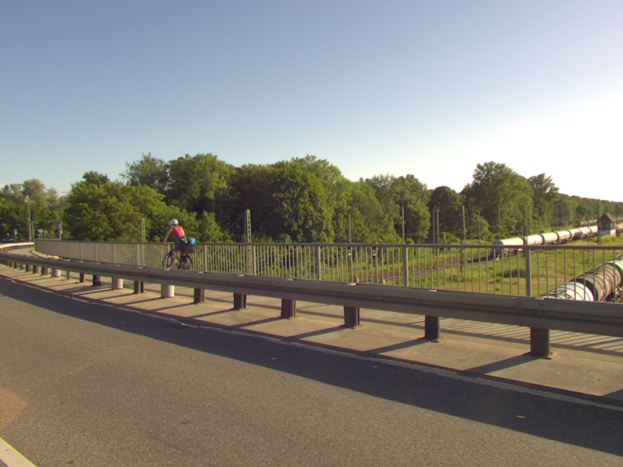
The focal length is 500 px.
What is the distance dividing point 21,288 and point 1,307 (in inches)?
174

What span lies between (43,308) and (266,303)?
522 centimetres

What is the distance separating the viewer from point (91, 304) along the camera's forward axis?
1163 cm

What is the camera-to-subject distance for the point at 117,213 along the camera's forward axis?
2998 inches

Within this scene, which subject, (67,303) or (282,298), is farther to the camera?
(67,303)

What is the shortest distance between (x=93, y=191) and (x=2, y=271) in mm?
61842

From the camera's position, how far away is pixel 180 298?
10.9m

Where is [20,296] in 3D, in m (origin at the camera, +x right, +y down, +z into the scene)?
(-7.86, 1.64, 13.41)

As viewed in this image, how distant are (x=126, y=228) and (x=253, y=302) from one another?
70.2 metres

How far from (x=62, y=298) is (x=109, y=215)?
67753 millimetres

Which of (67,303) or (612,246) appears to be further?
(67,303)

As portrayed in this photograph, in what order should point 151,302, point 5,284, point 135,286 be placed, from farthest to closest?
point 5,284 → point 135,286 → point 151,302

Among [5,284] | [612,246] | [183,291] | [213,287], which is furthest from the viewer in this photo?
[5,284]

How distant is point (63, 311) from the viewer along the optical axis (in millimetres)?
10374

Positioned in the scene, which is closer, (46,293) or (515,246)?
(515,246)

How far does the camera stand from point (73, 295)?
12912 millimetres

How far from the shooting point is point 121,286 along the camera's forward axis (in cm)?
1311

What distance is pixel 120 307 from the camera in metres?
10.6

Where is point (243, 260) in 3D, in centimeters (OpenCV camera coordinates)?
(-186, 71, 1337)

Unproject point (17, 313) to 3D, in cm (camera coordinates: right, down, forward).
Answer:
(-592, 157, 1003)

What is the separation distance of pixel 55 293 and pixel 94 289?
121cm

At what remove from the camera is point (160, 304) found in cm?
1032

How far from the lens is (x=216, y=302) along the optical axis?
10.3 m
